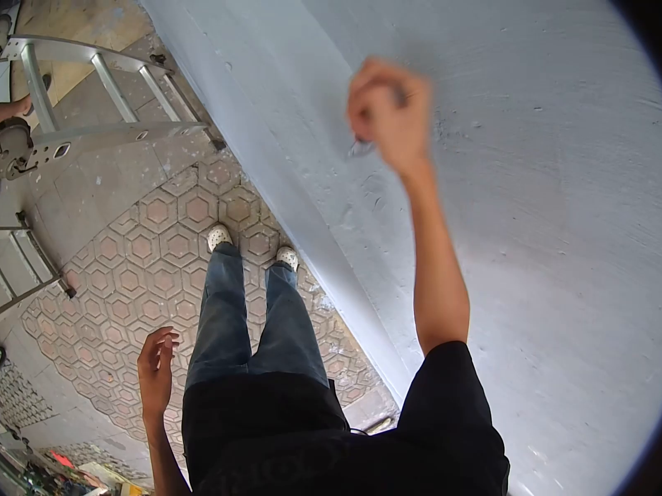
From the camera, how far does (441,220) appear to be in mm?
256

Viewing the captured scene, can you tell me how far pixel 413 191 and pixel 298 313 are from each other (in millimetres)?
596

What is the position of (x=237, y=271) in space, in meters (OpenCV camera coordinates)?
(-0.371, 0.095, 0.964)

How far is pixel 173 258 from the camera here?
1.052 metres

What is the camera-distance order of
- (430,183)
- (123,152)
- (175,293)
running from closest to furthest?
(430,183)
(123,152)
(175,293)

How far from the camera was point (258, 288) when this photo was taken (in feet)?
4.100

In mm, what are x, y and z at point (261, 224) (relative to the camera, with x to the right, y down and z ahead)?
(-330, -113, 1175)

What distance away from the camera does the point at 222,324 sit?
63.4 centimetres

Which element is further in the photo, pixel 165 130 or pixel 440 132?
pixel 165 130

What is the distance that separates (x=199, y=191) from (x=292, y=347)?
2.740 feet

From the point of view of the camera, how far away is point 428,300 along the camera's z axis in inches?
11.33

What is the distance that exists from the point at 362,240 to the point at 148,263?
3.562ft

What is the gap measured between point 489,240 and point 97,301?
161.3 centimetres

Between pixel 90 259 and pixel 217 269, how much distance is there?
763 millimetres

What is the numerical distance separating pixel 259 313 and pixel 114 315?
0.843 meters

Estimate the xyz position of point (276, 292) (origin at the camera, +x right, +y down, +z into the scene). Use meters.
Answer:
(-0.203, 0.165, 0.928)

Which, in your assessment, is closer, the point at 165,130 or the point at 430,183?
the point at 430,183

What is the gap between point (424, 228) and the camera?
10.23 inches

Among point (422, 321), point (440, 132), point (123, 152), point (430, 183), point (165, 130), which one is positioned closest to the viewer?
point (430, 183)

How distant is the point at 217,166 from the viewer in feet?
3.344

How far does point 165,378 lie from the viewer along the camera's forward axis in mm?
282

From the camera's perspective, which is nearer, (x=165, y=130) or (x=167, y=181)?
(x=165, y=130)

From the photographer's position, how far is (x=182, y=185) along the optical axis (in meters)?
0.983
